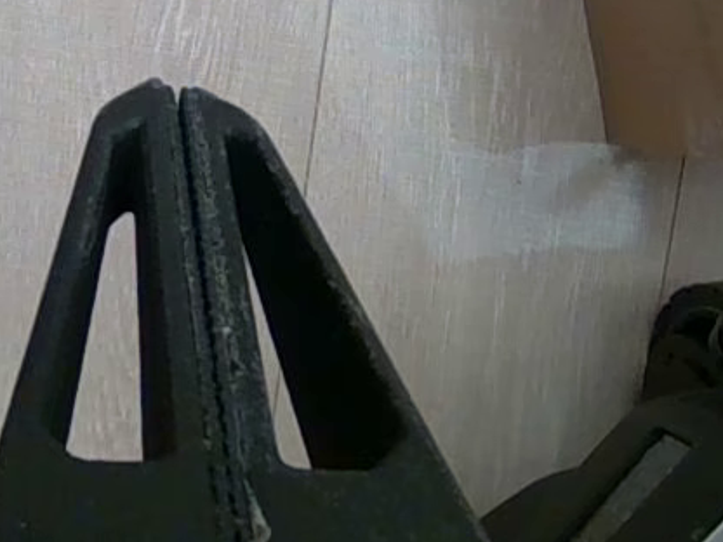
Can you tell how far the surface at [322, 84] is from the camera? 24.6 in.
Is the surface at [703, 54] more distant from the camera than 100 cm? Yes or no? No.
